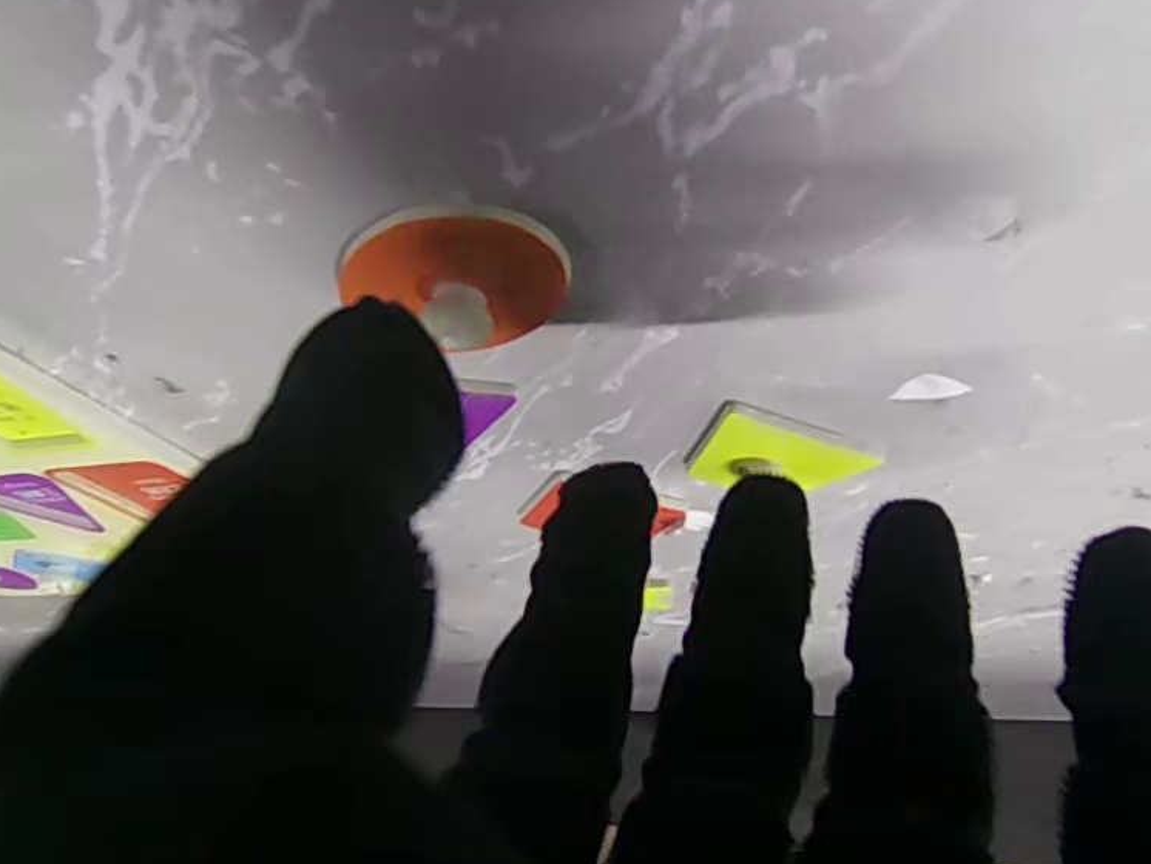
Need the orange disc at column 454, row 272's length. 4.8cm
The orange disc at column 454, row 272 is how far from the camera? 16.4cm
